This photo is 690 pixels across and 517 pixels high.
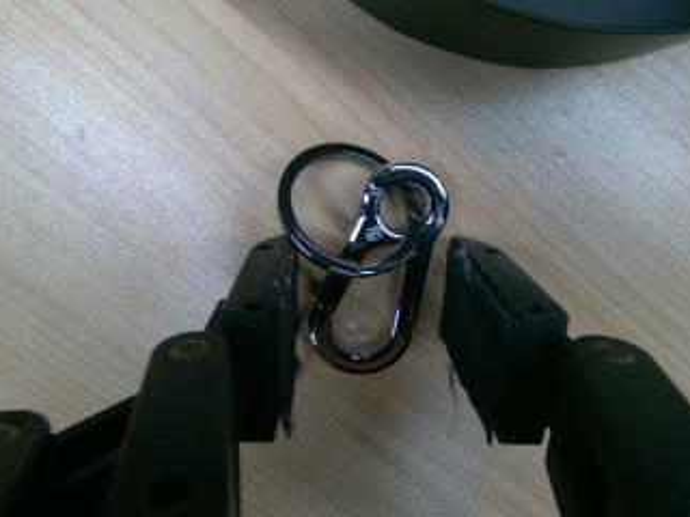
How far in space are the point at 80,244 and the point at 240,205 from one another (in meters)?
0.038

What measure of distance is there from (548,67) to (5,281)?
0.132m

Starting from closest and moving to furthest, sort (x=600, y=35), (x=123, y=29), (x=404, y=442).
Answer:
1. (x=600, y=35)
2. (x=123, y=29)
3. (x=404, y=442)

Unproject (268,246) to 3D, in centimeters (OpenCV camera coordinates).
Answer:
(-1.6, -0.2, 9.6)

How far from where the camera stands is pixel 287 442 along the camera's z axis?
0.387 ft

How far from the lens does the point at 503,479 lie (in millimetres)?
121

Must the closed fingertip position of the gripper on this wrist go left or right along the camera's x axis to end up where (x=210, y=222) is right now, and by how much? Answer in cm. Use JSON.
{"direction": "left", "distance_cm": 3.7}

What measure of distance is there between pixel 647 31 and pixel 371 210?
52 millimetres

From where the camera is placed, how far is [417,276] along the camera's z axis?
0.300ft

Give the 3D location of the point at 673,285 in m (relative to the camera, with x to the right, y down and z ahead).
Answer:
(0.077, 0.006, 0.111)

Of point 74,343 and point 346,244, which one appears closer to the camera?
point 346,244

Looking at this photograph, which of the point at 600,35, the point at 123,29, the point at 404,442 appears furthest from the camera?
the point at 404,442

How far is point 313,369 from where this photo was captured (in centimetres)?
11.4

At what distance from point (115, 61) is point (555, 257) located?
10.7 centimetres

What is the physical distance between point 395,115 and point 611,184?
0.051m

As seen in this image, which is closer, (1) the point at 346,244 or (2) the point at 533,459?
(1) the point at 346,244

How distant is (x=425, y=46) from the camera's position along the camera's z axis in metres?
0.099

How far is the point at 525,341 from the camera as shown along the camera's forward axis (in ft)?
0.223

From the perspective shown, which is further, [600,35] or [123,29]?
[123,29]

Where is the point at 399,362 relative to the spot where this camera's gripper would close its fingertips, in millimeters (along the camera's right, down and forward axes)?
(7, 19, 1)

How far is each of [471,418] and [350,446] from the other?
31 millimetres

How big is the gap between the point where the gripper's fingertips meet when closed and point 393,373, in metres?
0.022

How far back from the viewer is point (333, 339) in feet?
0.321

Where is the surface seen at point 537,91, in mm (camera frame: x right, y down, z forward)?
(41, -36, 101)

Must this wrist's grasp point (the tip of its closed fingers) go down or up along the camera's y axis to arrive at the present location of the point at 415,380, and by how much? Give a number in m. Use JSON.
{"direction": "down", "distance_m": 0.023}

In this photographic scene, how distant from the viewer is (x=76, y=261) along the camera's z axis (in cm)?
10.7

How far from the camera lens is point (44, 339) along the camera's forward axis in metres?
0.111
